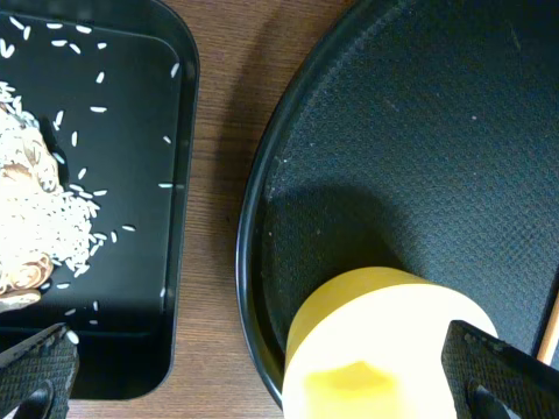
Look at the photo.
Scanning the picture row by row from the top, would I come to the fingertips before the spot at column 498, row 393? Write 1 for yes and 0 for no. 1.
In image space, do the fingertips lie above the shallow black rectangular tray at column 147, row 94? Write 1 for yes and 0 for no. 0.
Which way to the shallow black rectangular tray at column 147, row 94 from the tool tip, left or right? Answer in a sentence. With the gripper as reference, the shallow black rectangular tray at column 147, row 94 sits to the left.
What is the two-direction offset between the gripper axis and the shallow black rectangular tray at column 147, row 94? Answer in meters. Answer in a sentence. The in-plane displacement from the gripper axis to the shallow black rectangular tray at column 147, row 94 amounts to 0.06 meters left and 0.04 meters up.
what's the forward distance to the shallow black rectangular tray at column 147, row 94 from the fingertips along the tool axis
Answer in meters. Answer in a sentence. Depth-wise, along the approach, the shallow black rectangular tray at column 147, row 94 lies in front of the fingers by 0.12 meters.
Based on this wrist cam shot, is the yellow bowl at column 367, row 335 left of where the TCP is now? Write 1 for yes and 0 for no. 0
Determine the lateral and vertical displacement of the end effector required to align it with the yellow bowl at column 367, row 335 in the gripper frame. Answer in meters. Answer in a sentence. To line the gripper up with the yellow bowl at column 367, row 335 in its own frame, it should move 0.05 meters right and 0.07 meters down.
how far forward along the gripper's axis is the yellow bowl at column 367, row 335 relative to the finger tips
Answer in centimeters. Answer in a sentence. The fingertips would draw even with the yellow bowl at column 367, row 335 after a forward move of 8 centimeters.
